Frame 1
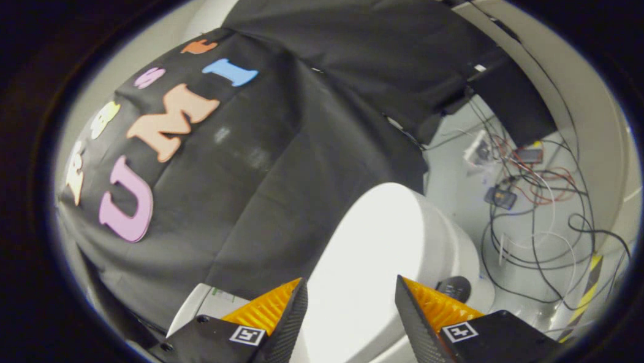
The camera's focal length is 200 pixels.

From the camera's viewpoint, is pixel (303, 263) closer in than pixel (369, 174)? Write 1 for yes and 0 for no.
1
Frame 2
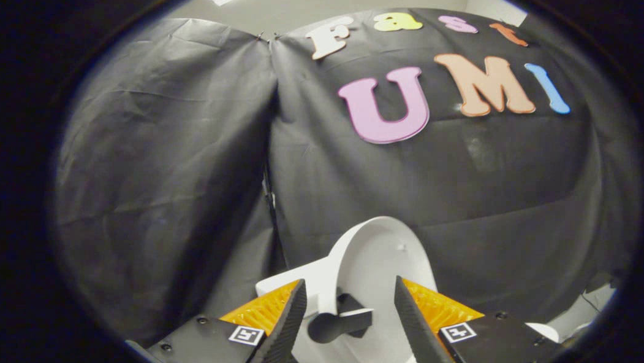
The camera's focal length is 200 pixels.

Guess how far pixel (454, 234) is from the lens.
20.3 inches
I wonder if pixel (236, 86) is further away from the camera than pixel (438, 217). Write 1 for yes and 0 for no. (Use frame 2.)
1
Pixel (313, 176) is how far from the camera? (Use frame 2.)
28.4 inches
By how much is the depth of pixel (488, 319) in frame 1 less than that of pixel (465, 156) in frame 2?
18.4 inches
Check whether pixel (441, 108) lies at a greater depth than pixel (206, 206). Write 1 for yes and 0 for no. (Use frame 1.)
1
